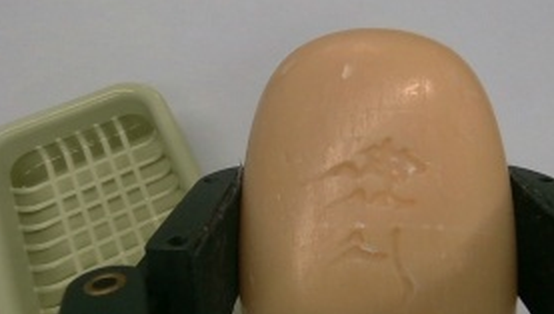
> Hey, which is nearer the camera, the spot at (253, 37) or the spot at (331, 301)? Tell me briefly.
The spot at (331, 301), I think.
> What's the distance to the spot at (267, 259) from the camera position, in mm? Answer in a sentence.
The spot at (267, 259) sits about 77 mm away.
> How far off is the spot at (207, 141) from whoever took this picture, in mm? Tell me briefly.
234 mm from the camera.
> What's the depth of the spot at (187, 289) in this frame, in mm? Tell me briefly.
Estimated at 69 mm.
> Distance of the spot at (457, 291) from the lens, in mm? Answer in a sentence.
It's roughly 70 mm from the lens.
